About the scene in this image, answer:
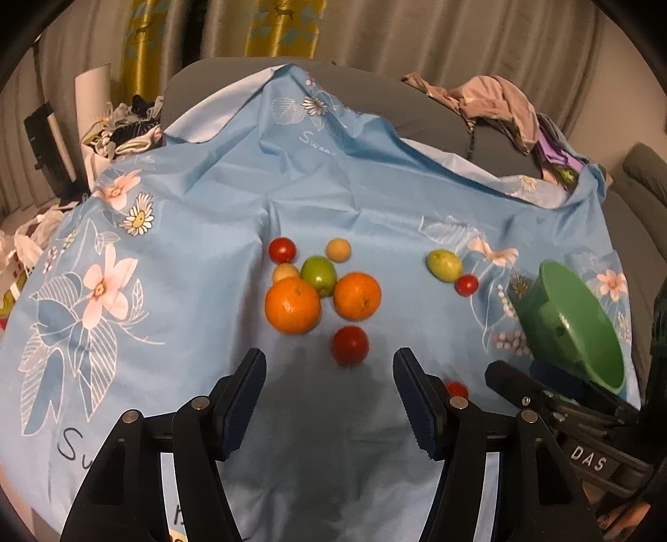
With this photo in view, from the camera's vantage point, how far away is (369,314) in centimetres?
21.5

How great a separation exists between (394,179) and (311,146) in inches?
7.16

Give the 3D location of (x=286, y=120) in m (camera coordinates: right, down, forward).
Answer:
(-0.092, -0.331, 0.431)

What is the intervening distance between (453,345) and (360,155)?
433 millimetres

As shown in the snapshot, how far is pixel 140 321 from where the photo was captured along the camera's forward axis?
6.94 inches

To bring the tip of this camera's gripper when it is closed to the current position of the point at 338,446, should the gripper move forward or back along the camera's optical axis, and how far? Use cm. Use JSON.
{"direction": "forward", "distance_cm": 2.3}

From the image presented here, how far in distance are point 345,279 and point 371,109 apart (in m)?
0.440

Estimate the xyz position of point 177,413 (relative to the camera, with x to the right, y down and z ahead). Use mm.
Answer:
(-50, 41, 65)

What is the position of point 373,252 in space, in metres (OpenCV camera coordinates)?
(0.049, -0.039, 0.296)

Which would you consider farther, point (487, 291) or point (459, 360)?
point (487, 291)

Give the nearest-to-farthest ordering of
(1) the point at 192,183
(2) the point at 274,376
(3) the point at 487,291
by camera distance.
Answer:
(2) the point at 274,376 → (3) the point at 487,291 → (1) the point at 192,183

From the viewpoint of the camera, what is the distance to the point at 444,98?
46.2cm

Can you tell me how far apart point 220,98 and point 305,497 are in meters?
0.621

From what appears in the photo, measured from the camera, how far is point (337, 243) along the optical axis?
0.263 m

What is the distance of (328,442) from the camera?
0.155m

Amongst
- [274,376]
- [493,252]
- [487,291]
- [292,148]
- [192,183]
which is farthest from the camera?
[292,148]

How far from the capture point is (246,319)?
0.183 meters

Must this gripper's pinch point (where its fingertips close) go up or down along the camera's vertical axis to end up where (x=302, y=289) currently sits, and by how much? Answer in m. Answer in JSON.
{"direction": "up", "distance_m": 0.032}

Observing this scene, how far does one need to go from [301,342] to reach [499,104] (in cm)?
70.8

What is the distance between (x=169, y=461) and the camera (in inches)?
4.53

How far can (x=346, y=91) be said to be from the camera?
424 mm

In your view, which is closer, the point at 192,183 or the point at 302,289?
the point at 302,289

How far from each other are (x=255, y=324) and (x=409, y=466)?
0.159m

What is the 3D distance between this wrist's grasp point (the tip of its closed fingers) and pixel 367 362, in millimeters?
83

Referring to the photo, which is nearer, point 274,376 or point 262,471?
point 262,471

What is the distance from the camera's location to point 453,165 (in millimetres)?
506

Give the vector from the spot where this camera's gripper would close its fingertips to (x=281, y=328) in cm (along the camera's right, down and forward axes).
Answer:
(-3.8, -0.3, 5.9)
